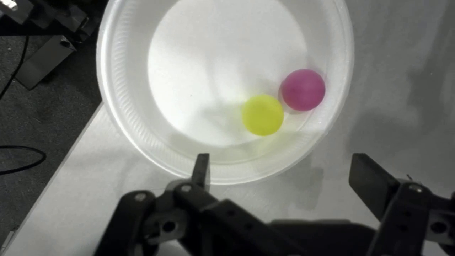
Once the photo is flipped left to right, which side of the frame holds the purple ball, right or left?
left
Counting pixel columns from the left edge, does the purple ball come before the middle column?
no
